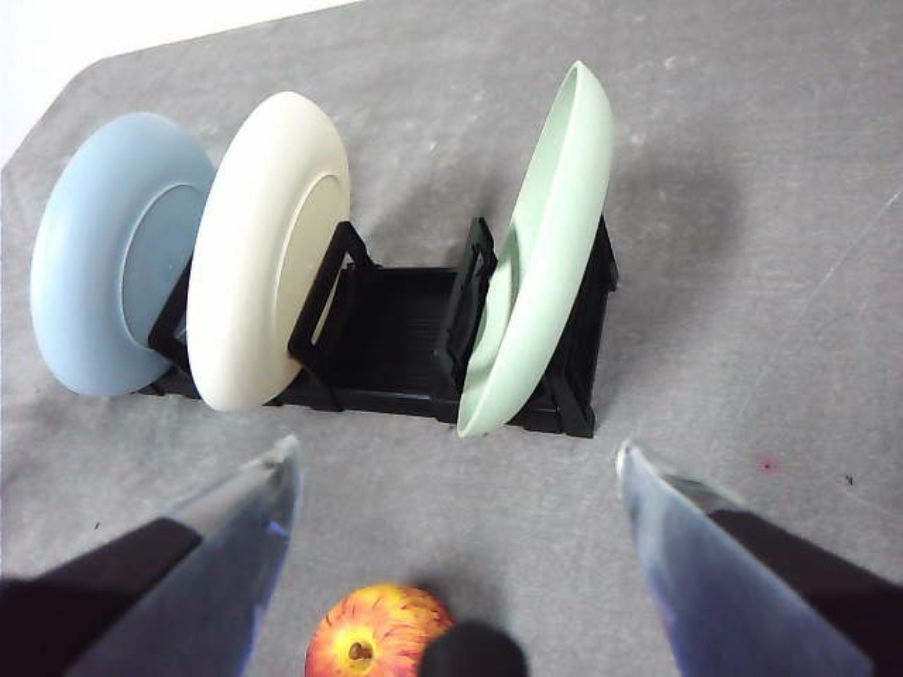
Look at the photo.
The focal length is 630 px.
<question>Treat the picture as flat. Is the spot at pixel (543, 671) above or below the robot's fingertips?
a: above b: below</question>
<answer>b</answer>
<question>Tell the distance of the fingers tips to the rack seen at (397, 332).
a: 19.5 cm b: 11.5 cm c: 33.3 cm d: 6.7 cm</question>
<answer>c</answer>
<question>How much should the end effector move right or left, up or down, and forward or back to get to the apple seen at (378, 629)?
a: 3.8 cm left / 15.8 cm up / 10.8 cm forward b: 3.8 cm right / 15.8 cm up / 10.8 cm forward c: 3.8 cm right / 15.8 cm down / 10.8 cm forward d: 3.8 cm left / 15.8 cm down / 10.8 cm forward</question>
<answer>d</answer>
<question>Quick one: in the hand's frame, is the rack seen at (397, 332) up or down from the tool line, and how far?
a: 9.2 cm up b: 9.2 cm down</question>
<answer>b</answer>
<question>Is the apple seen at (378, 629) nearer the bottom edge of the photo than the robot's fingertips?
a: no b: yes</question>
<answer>b</answer>
